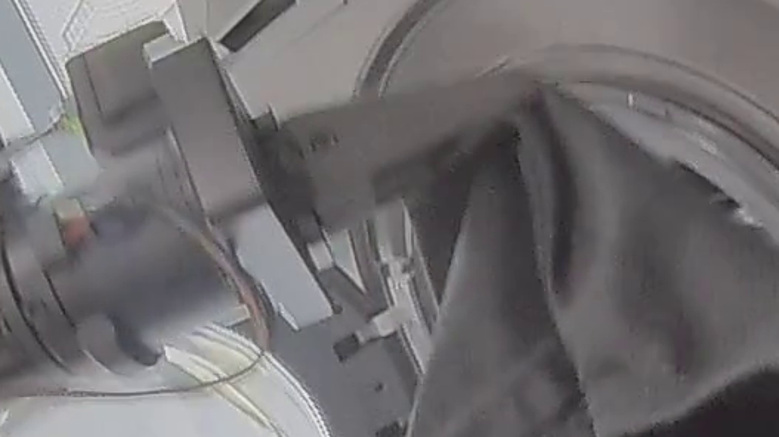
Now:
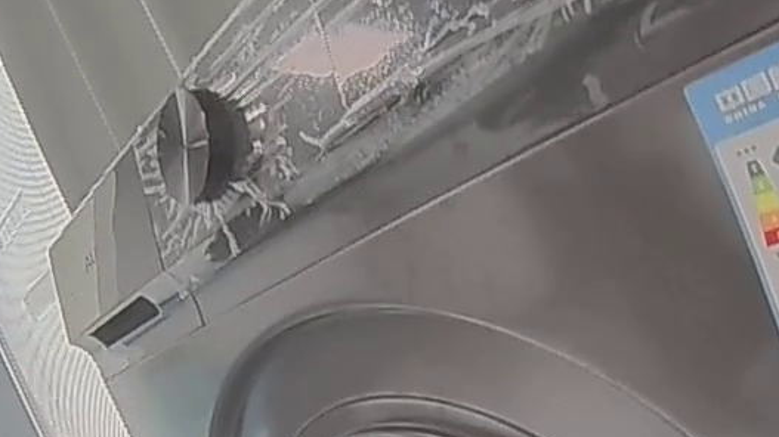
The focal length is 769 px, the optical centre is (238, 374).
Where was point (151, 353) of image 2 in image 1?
[286, 46]
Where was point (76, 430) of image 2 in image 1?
hidden
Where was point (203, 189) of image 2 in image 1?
out of view
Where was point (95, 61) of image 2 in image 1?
out of view
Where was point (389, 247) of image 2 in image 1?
out of view
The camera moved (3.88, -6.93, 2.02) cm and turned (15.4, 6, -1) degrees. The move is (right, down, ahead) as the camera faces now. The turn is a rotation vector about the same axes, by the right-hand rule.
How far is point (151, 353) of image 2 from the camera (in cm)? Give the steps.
In image 1: (286, 46)
Lens distortion: too large to triangulate
Estimated depth ≈ 52.9 cm
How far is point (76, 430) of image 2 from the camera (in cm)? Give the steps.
In image 1: hidden, so can't triangulate
Estimated depth ≈ 268.0 cm
